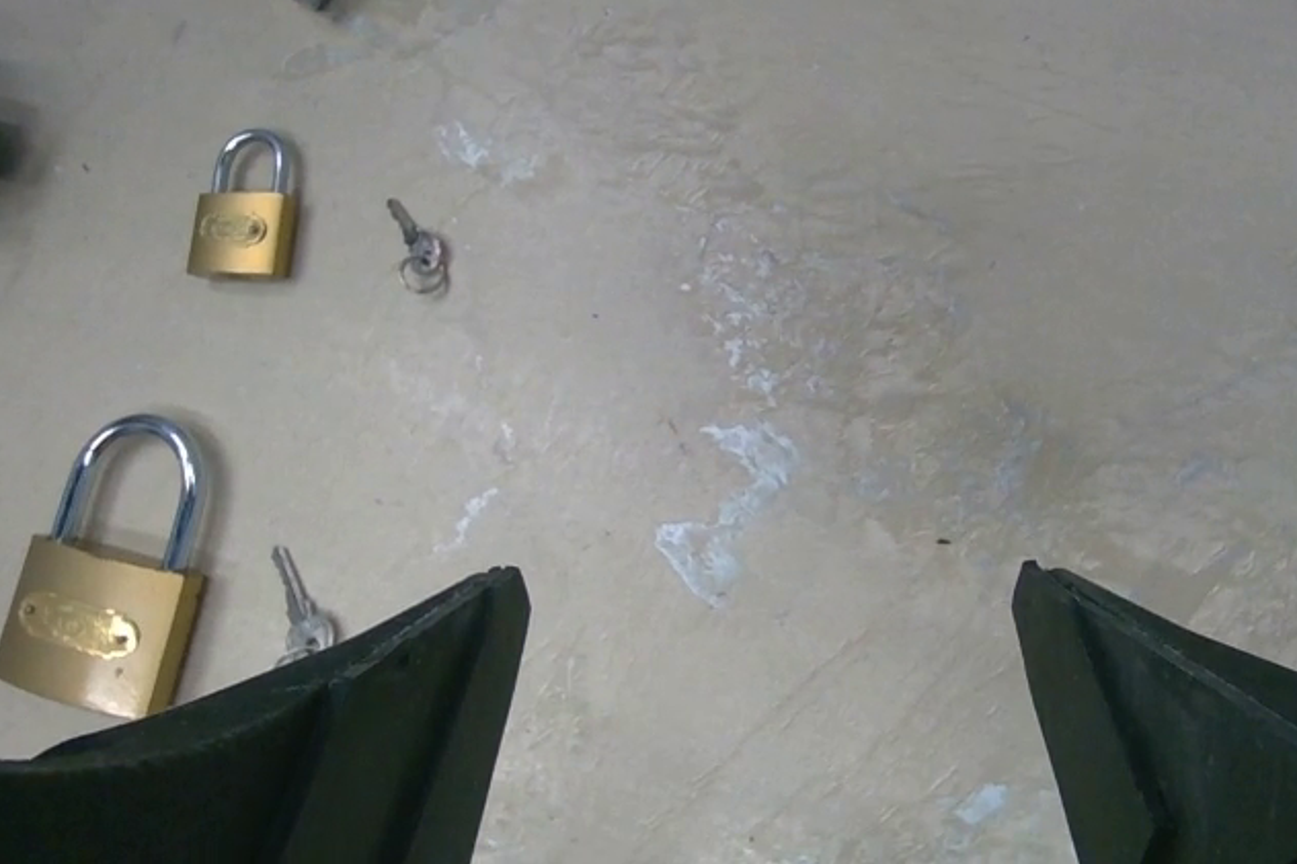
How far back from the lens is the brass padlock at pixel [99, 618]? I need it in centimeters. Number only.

30.4

